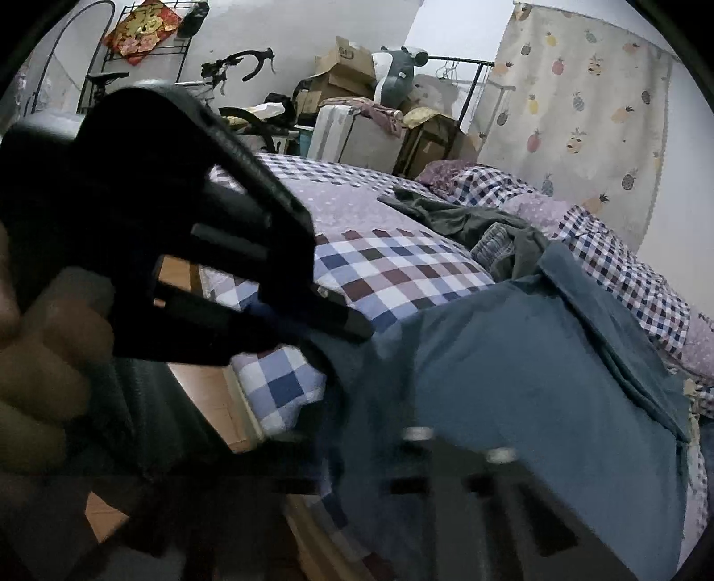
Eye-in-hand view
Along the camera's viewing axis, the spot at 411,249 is 345 mm out.
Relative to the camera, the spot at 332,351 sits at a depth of 139 mm.
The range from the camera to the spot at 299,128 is 1375 mm.
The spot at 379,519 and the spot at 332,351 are 103 mm apart.
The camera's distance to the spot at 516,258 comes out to 376 mm.
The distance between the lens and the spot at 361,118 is 1064 mm.
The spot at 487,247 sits 411 mm from the camera.
